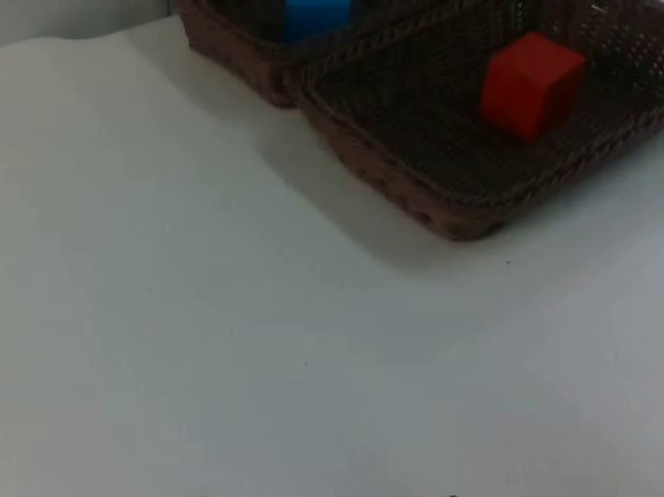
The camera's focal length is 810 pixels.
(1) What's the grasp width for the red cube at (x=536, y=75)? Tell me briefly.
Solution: The width across the red cube at (x=536, y=75) works out to 0.070 m.
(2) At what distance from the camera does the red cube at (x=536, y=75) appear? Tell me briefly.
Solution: The camera is separated from the red cube at (x=536, y=75) by 0.560 m.
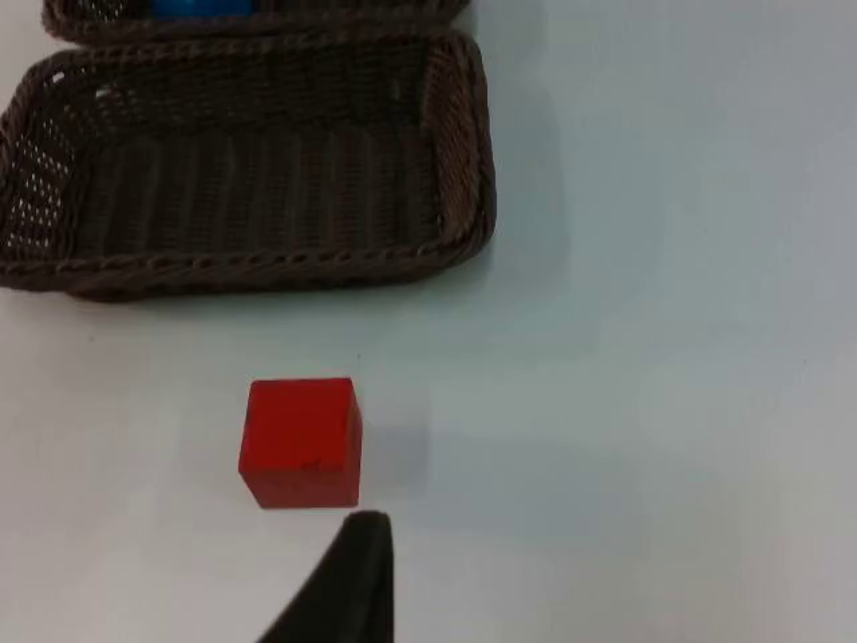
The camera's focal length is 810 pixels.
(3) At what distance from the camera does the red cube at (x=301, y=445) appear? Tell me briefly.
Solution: The camera is separated from the red cube at (x=301, y=445) by 0.375 m.
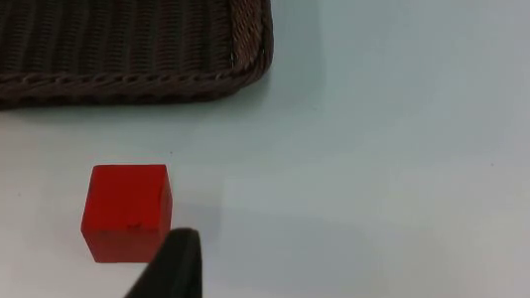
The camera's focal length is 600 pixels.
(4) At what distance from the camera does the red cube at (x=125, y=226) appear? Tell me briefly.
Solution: The camera is separated from the red cube at (x=125, y=226) by 0.377 m.
